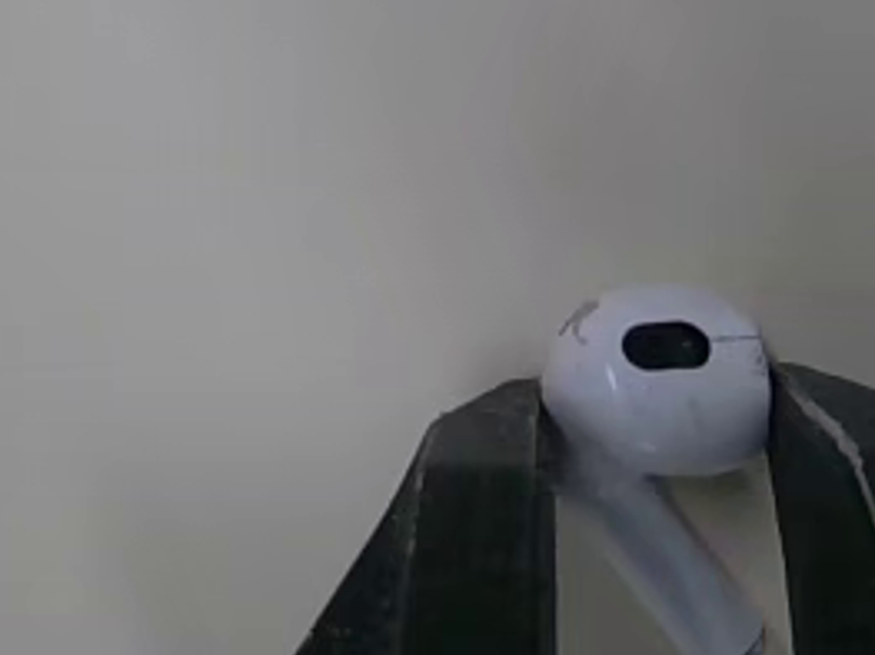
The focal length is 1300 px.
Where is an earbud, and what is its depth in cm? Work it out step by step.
Location: (657, 384)
Edge pixels: (651, 611), (659, 286)
Apparent size = √((659 - 651)² + (611 - 286)²) = 325 px
Real size ≈ 2.5 cm
Distance from the camera = focal length × real size / apparent size = 1300 × 2.5 / 325 = 10.0 cm
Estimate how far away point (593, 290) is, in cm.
10.3
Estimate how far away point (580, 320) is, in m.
0.097
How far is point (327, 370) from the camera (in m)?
0.104
